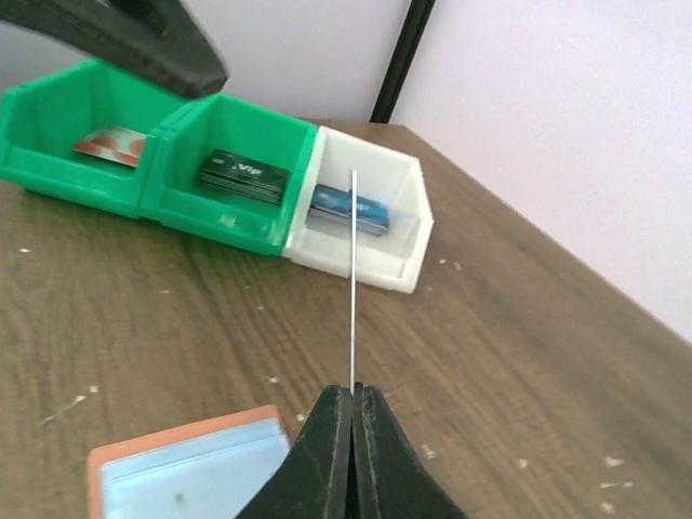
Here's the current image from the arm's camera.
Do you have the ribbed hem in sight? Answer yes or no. No.
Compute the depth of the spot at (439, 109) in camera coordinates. That's 76.7 centimetres.
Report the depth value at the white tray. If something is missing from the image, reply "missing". Roughly 40.7 centimetres.
